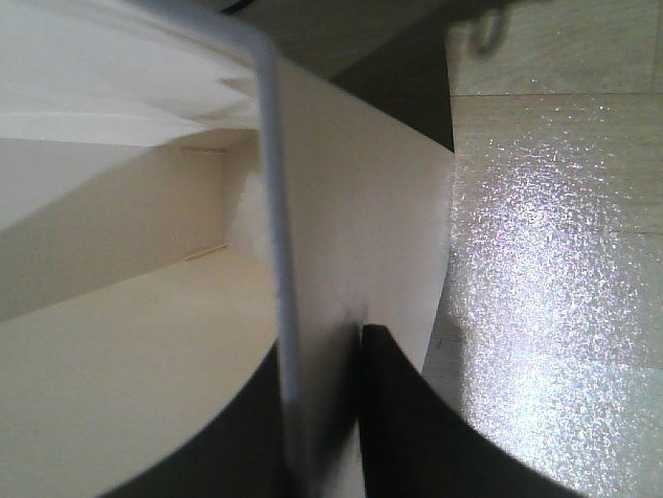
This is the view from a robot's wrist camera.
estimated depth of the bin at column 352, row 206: 115 millimeters
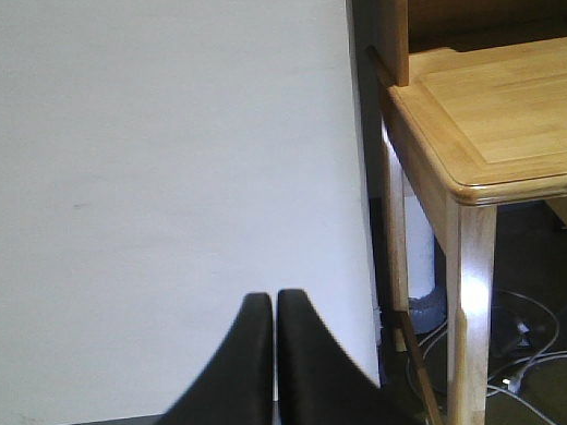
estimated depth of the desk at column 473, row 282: 612 millimeters
